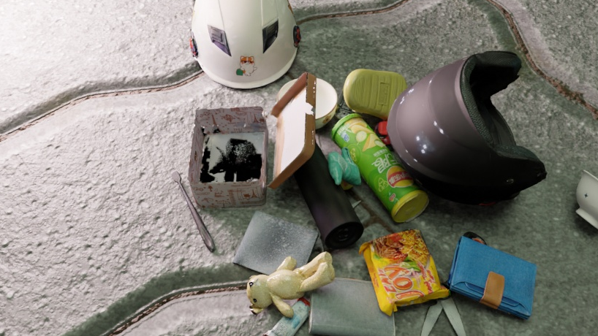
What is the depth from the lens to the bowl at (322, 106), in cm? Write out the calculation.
Edges: (286, 83), (333, 117)
Physical span across the line of sight ≈ 11.0 cm
Span in the image = sqrt((333 - 286)^2 + (117 - 83)^2) = 58 px
Focal length ≈ 670 px
Depth = focal length * physical span / span in the image = 670 * 11.0 / 58 = 127.1 cm
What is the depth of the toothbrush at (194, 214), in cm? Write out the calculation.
Edges: (173, 171), (213, 252)
Physical span across the line of sight ≈ 15.7 cm
Span in the image = sqrt((213 - 173)^2 + (252 - 171)^2) = 90 px
Depth = focal length * physical span / span in the image = 670 * 15.7 / 90 = 116.9 cm
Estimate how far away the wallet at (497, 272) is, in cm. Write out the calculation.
Edges: (452, 260), (534, 294)
Physical span across the line of sight ≈ 13.8 cm
Span in the image = sqrt((534 - 452)^2 + (294 - 260)^2) = 89 px
Depth = focal length * physical span / span in the image = 670 * 13.8 / 89 = 103.9 cm
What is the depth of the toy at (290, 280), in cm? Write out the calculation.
Edges: (250, 307), (332, 263)
Physical span across the line of sight ≈ 14.2 cm
Span in the image = sqrt((332 - 250)^2 + (307 - 263)^2) = 93 px
Depth = focal length * physical span / span in the image = 670 * 14.2 / 93 = 102.3 cm
